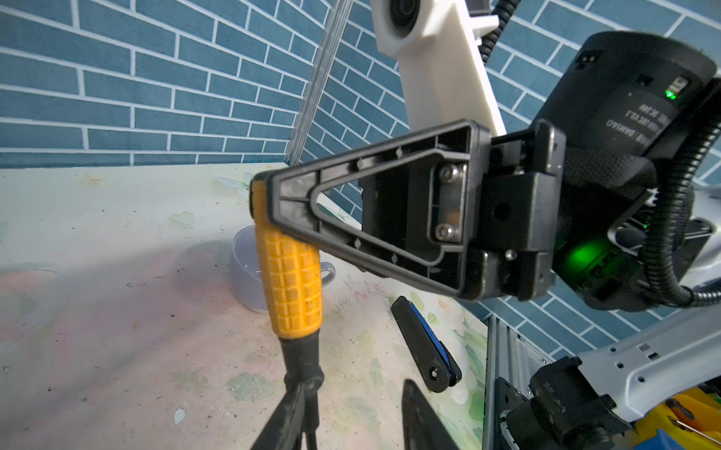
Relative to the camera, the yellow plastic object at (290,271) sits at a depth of 7.9 cm.
